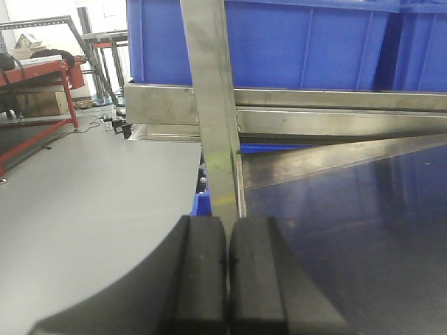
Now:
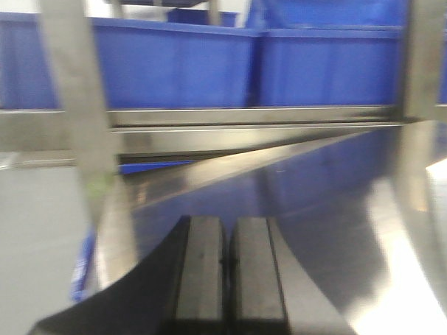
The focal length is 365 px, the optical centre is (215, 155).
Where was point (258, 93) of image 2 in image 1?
[391, 75]
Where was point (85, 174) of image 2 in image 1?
[207, 150]
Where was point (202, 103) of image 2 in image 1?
[326, 84]
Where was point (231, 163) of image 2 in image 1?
[361, 150]
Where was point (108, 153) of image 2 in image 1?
[232, 131]
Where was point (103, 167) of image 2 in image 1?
[225, 145]
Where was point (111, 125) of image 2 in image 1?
[235, 103]
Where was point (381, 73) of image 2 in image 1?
out of view
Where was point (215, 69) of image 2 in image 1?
[345, 48]
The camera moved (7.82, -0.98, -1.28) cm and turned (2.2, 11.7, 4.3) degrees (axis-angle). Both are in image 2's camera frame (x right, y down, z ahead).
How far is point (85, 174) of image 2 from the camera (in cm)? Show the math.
Same point in image 1: (207, 150)
Lens distortion: small
Without the rotation = (207, 150) rotated by (-2.2, -11.7, -4.3) degrees = (131, 168)
Disparity in x = 131 - 85 = 46 px
Pixels from centre = 131 - 215 = -84 px
Depth = (focal length × move right - pixels from centre × move ahead) / disparity = (365 × 7.82 - (-84) × (-1.28)) / 46 = (2854.3 - 107.52) / 46 = 2746.78 / 46 = 59.7 cm
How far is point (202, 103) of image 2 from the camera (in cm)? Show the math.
Same point in image 1: (326, 84)
Lens distortion: small
Without the rotation = (326, 84) rotated by (-2.2, -11.7, -4.3) degrees = (243, 96)
Disparity in x = 243 - 202 = 41 px
Pixels from centre = 243 - 215 = 28 px
Depth = (focal length × move right - pixels from centre × move ahead) / disparity = (365 × 7.82 - 28 × (-1.28)) / 41 = (2854.3 - (-35.84)) / 41 = 2890.14 / 41 = 70.5 cm
